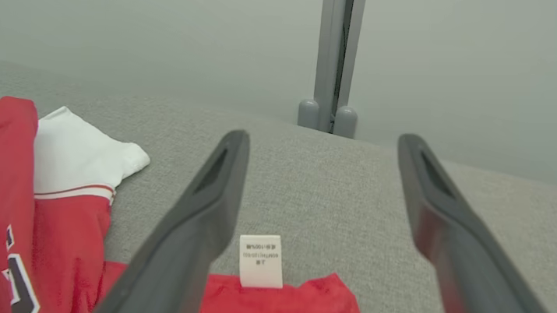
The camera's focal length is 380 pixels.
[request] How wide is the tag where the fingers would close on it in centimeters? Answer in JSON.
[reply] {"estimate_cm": 2.5}
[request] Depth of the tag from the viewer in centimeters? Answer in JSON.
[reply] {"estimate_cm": 22.5}
